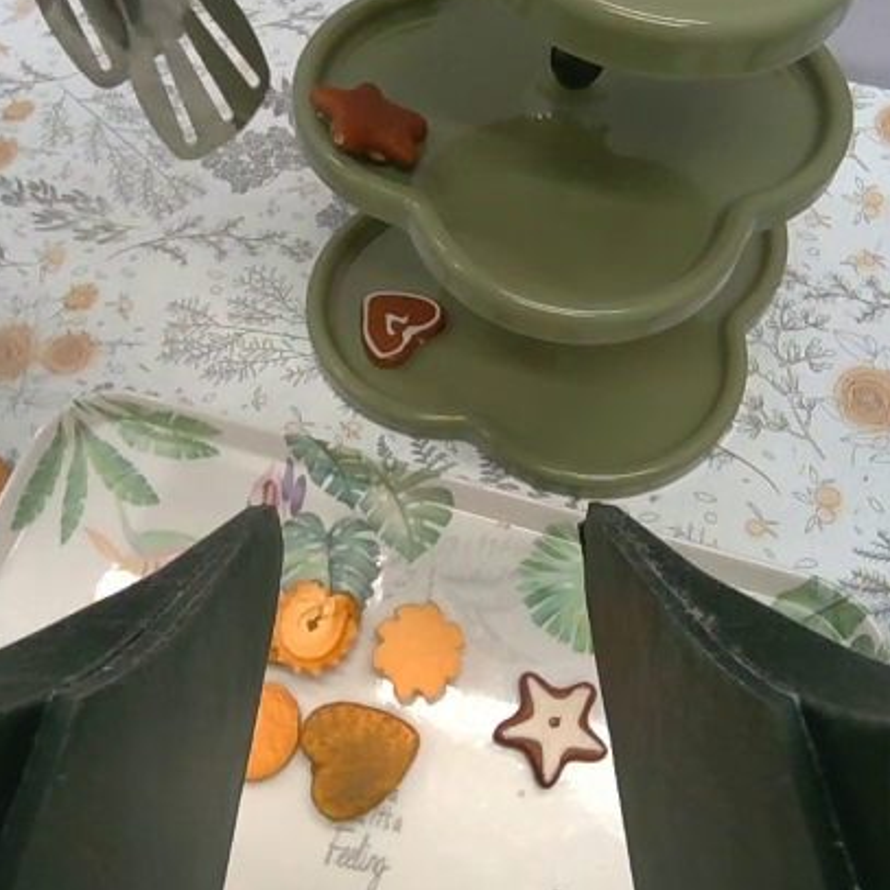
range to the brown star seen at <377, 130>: 0.351 m
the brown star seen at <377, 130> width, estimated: 0.049 m
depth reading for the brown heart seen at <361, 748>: 0.382 m
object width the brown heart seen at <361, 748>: 0.047 m
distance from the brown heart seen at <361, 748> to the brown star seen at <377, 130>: 0.268 m
